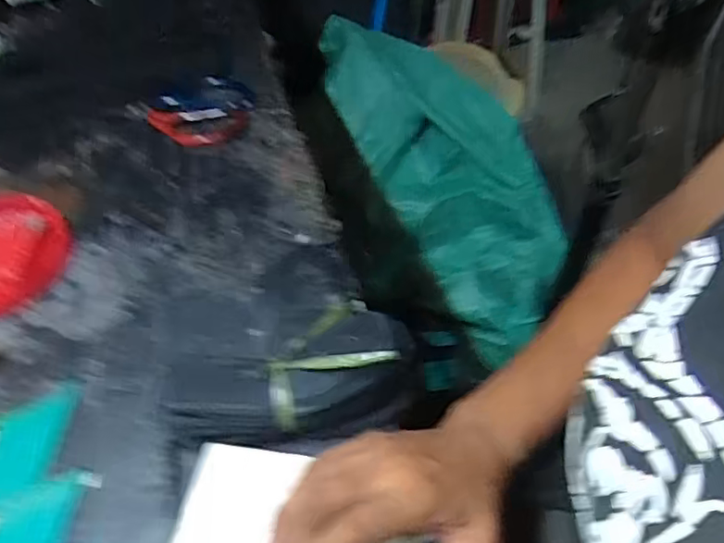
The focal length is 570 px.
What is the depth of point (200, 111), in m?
0.604
